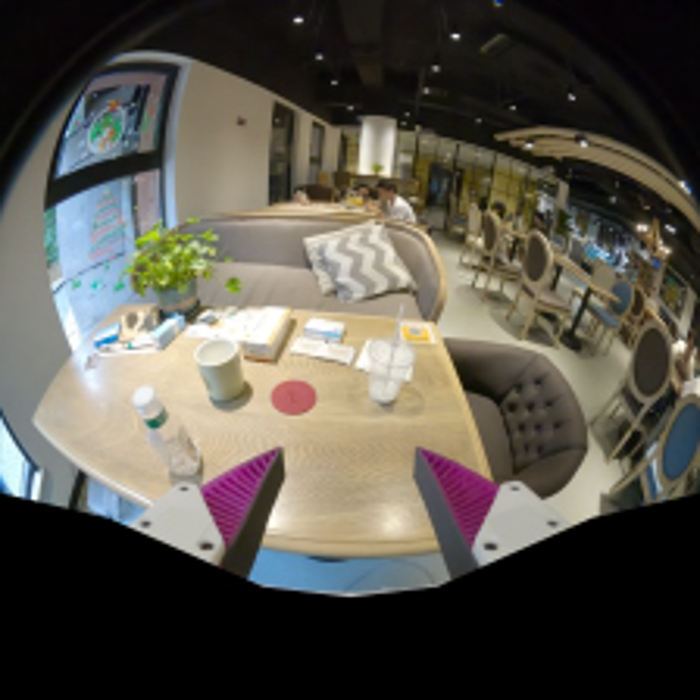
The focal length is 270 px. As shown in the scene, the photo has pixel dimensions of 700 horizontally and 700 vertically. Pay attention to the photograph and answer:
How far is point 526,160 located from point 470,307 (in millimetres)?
4705

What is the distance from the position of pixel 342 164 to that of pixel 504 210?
408.8 cm

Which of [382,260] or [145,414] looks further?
[382,260]

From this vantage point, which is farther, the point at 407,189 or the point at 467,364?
the point at 407,189

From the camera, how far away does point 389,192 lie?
8.355 ft

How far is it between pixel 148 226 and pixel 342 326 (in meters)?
1.865

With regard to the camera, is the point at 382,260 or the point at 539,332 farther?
the point at 539,332

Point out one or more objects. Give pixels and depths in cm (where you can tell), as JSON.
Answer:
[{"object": "red round coaster", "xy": [295, 398], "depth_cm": 51.5}, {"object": "clear glass", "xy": [385, 373]}, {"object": "plastic water bottle", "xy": [167, 439]}, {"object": "potted plant", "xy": [173, 260], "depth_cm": 58.4}, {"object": "pale cylindrical cup", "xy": [220, 370], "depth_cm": 44.0}, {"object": "sofa", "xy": [285, 282], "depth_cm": 140.1}]

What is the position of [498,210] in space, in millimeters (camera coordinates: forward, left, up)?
(2976, -2020, 1888)

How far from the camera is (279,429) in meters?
0.455

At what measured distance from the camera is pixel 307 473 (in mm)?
392

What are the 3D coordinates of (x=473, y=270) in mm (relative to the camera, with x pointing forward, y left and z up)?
(3577, -1784, 1145)

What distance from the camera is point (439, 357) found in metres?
0.663

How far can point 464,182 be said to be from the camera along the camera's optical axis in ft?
16.184

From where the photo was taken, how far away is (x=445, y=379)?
0.597m

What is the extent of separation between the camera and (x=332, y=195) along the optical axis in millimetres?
3496

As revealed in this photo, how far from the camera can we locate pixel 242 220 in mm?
1514

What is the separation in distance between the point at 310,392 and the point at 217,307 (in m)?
0.469
